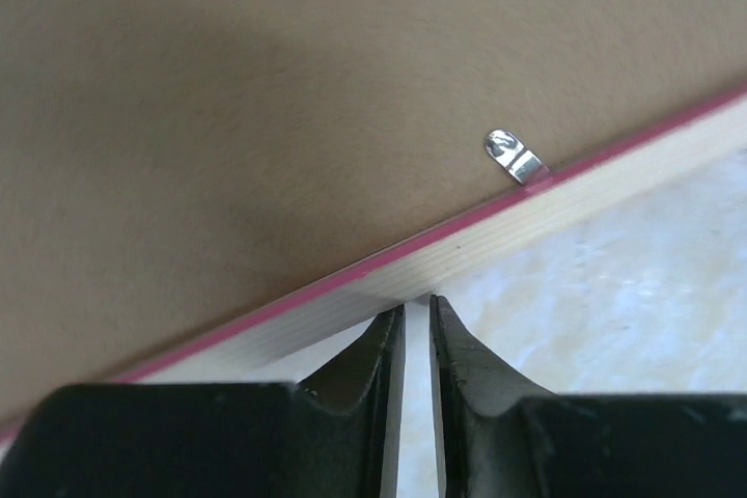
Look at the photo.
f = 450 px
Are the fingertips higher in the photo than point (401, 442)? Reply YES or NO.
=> YES
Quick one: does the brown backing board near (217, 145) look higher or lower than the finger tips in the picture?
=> higher
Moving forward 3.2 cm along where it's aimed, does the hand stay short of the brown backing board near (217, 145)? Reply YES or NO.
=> NO
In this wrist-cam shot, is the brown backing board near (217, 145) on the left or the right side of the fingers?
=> left
